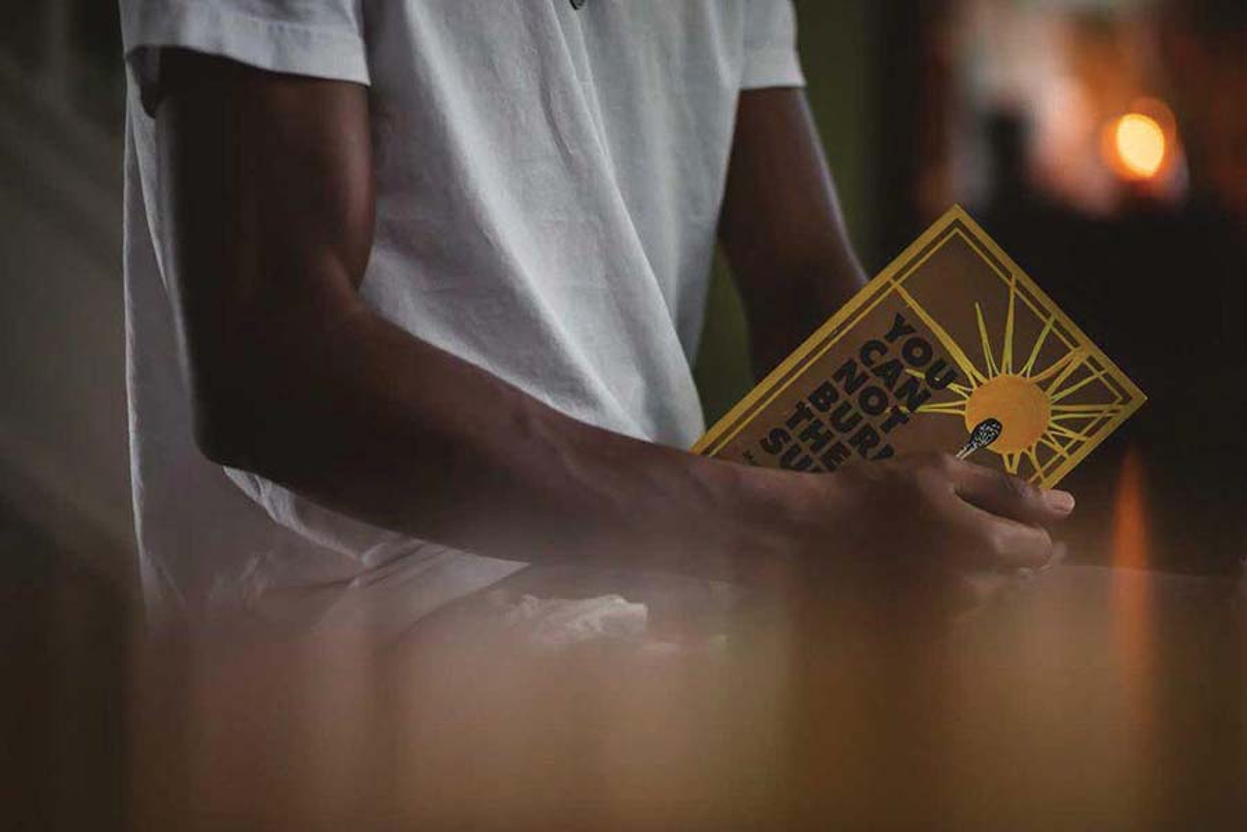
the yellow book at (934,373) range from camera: 35.9 inches
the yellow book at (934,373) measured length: 7.9 inches
